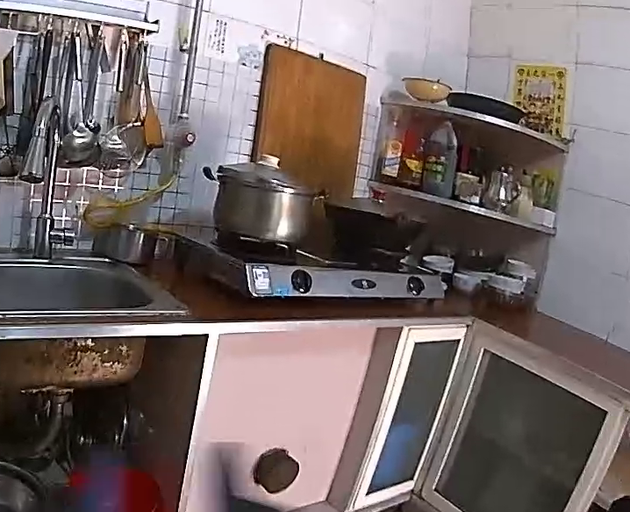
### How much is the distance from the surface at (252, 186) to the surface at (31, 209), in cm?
55.9

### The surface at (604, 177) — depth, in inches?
71.9

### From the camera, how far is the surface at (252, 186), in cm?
126.1

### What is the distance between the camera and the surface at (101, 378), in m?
0.967

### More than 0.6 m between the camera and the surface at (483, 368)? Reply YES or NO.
YES

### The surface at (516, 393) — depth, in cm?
148.5

